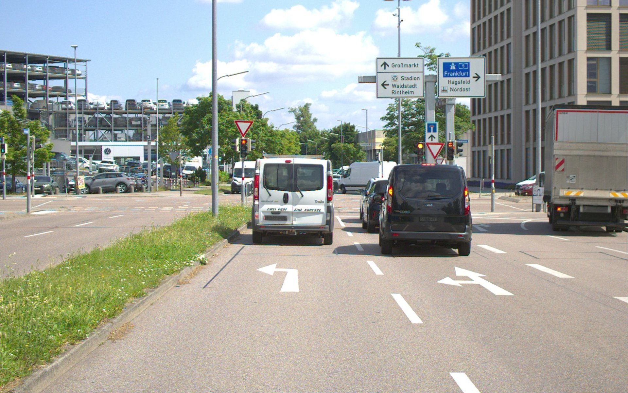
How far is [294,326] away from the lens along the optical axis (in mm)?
11459

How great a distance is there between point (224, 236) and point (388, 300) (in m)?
11.0

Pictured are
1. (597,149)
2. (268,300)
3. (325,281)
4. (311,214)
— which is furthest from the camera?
(597,149)

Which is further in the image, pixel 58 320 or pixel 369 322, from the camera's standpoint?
pixel 369 322

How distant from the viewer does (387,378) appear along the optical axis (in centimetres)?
856

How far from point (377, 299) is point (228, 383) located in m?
6.20

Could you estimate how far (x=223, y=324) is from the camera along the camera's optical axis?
457 inches

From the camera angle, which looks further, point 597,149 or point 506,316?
point 597,149

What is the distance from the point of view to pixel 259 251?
2335 cm

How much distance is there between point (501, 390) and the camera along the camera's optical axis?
817cm

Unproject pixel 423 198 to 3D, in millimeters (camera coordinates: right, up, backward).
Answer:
(2195, -112, -22124)

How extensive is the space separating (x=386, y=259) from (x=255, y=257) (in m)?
2.52

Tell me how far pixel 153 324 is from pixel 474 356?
3576mm

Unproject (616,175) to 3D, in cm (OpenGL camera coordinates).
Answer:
(872, 49, -3215)

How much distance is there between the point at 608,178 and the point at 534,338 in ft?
73.0

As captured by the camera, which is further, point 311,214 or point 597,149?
point 597,149

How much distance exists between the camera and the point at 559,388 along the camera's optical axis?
8.33 meters

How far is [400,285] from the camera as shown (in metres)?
16.1

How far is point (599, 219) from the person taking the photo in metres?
35.1

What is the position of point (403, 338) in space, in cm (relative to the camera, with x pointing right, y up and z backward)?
(88, -138, -1070)

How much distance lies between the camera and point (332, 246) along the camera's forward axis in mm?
25307

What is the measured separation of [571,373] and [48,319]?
4.18m

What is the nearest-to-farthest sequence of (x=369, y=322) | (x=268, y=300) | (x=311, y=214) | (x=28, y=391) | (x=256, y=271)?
1. (x=28, y=391)
2. (x=369, y=322)
3. (x=268, y=300)
4. (x=256, y=271)
5. (x=311, y=214)
